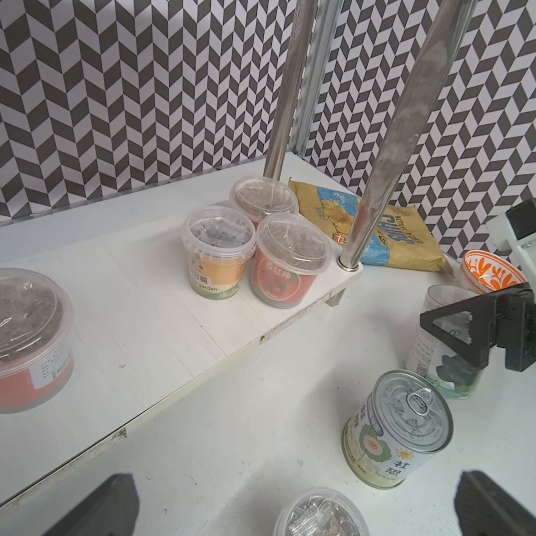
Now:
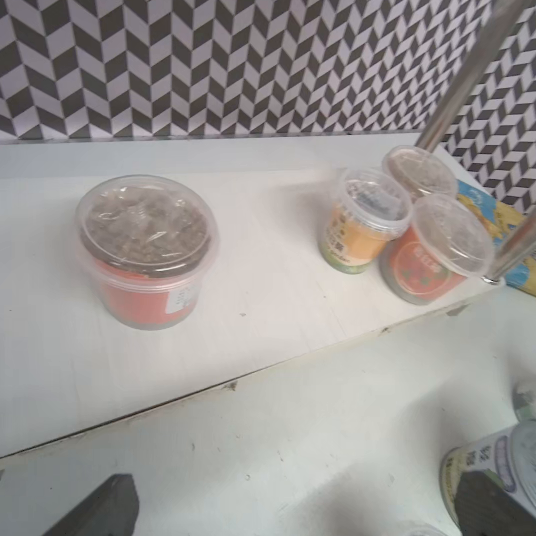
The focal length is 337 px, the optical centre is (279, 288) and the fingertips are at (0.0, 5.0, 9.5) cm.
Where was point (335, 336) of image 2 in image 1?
[215, 358]
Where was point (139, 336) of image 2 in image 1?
[16, 418]
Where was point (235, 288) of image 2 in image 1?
[111, 344]
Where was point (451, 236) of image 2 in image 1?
[292, 245]
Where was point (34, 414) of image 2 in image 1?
out of view
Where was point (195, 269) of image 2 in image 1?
[51, 341]
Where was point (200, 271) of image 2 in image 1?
[56, 341]
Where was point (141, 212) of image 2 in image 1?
out of view
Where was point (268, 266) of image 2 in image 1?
[141, 314]
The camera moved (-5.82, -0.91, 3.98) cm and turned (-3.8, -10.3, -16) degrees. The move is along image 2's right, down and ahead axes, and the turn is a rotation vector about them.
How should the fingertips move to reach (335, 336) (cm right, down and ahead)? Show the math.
Same point in image 1: (215, 358)
Lens distortion: small
Corrected for the turn = (215, 358) rotated by (3.8, 10.3, 16) degrees = (263, 323)
Shift in x = 263 - 335 = -72 px
Pixels from centre = 263 - 279 = -16 px
Depth = (focal length * move right - pixels from centre * move ahead) / shift = (337 * (-5.82) - (-16) * 3.98) / (-72) = (-1961.34 - (-63.68)) / (-72) = -1897.66 / (-72) = 26.4 cm
Right of the camera ~ 4.4 cm
Down from the camera ~ 3.5 cm
From the fingertips = (right, down, depth) - fingertips = (4.4, 3.5, 26.4) - (0.0, 5.0, 9.5) = (4.4, -1.5, 16.9) cm
Between the fingers? no
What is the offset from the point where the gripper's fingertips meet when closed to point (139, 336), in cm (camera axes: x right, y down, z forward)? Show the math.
Same point in image 1: (16, 418)
Lens distortion: small
Corrected for the turn = (16, 418) rotated by (3.8, 10.3, 16) degrees = (86, 321)
Shift in x = 86 - 139 = -53 px
Pixels from centre = 86 - 279 = -193 px
Depth = (focal length * move right - pixels from centre * move ahead) / shift = (337 * (-5.82) - (-193) * 3.98) / (-53) = (-1961.34 - (-768.14)) / (-53) = -1193.2 / (-53) = 22.5 cm
Right of the camera ~ -9.4 cm
Down from the camera ~ 3.0 cm
From the fingertips = (right, down, depth) - fingertips = (-9.4, 3.0, 22.5) - (0.0, 5.0, 9.5) = (-9.4, -2.0, 13.0) cm
Between the fingers? no
